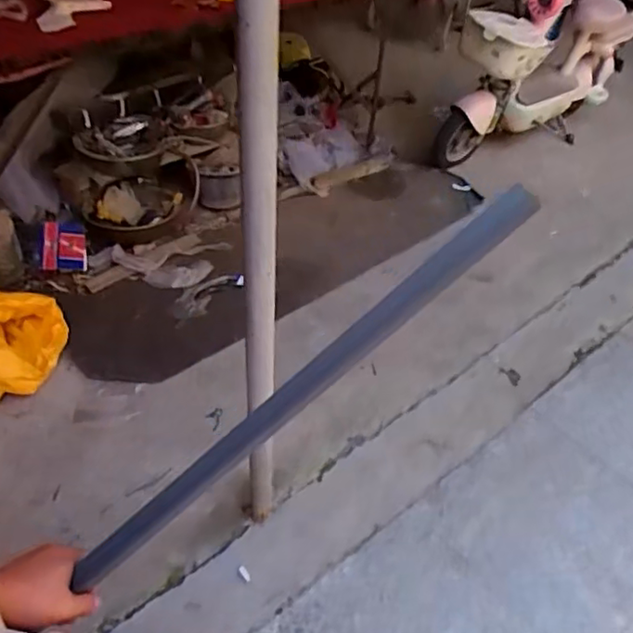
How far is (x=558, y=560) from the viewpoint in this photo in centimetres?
172.2

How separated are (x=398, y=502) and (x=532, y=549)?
387mm

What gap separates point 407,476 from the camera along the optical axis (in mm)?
1850

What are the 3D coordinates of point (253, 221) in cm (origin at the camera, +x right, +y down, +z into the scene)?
(-10.5, -15.9, 104.1)

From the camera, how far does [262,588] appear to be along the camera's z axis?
1612mm

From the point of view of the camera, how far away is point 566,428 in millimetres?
2047

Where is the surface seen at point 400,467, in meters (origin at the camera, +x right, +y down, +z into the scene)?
(0.252, 0.452, 1.863)

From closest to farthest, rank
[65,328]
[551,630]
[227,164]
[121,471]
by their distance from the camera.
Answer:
[551,630]
[121,471]
[65,328]
[227,164]

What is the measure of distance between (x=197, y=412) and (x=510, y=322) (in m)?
1.13

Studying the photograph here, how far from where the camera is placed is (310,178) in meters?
2.79

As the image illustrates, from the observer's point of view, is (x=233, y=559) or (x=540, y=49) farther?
(x=540, y=49)

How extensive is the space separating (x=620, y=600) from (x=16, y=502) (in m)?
1.66

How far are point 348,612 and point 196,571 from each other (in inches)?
15.90

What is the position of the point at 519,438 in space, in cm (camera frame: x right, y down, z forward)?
(65.6, 39.5, 200.9)

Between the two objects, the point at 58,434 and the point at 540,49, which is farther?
the point at 540,49

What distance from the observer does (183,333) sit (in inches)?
88.80

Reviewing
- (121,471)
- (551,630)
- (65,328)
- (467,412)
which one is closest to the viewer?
(551,630)

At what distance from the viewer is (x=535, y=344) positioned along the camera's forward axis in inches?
87.04

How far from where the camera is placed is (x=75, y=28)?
210.8 centimetres

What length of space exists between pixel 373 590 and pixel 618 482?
85.9 centimetres

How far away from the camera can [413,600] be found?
1.63 metres

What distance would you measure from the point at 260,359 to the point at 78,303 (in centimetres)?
141.3

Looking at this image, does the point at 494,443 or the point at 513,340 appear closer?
the point at 494,443
